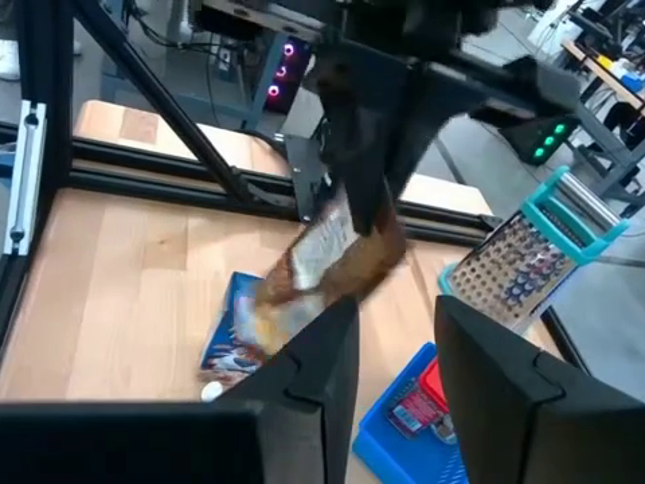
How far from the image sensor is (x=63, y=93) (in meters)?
0.461

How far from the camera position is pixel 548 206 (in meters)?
0.550

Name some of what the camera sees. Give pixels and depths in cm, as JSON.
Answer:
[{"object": "brown-and-white packet", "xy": [323, 262], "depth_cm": 21.6}]

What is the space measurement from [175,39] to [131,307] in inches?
76.11

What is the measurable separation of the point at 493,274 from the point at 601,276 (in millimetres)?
2630

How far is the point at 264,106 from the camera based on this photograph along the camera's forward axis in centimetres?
221.6

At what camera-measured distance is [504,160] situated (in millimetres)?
3362

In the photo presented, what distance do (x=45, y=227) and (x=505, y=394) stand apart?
1.780ft

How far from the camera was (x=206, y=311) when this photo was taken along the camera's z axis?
0.495 m

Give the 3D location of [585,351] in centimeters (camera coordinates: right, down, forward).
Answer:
(132.6, 55.4, 208.8)

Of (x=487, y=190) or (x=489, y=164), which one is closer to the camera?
(x=487, y=190)

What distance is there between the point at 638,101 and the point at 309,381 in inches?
143.84

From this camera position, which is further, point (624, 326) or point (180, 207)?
point (624, 326)

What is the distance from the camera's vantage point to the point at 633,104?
112.05 inches

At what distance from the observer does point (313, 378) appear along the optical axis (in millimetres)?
65

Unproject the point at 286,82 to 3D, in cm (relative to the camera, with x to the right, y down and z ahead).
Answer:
(-17.1, -78.4, 216.9)

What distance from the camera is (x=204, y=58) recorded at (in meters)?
2.122

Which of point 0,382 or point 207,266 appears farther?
point 207,266
